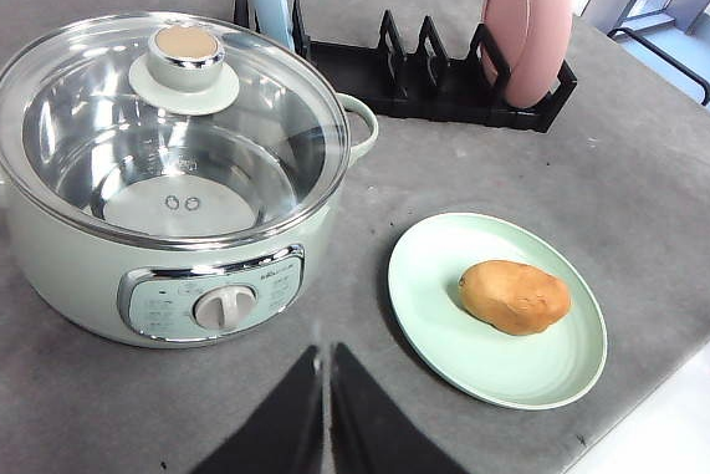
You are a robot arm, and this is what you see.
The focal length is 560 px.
**Question:** Confirm or deny: the potato @ column 507, row 294 is wider than 1 inch.
**Answer:** Yep.

**Question:** Give me the longest visible dimension of the potato @ column 507, row 294.
**Answer:** 3.4 inches.

**Question:** How far is the pink plate @ column 526, row 13 from where the picture was taken?
**Answer:** 24.5 inches.

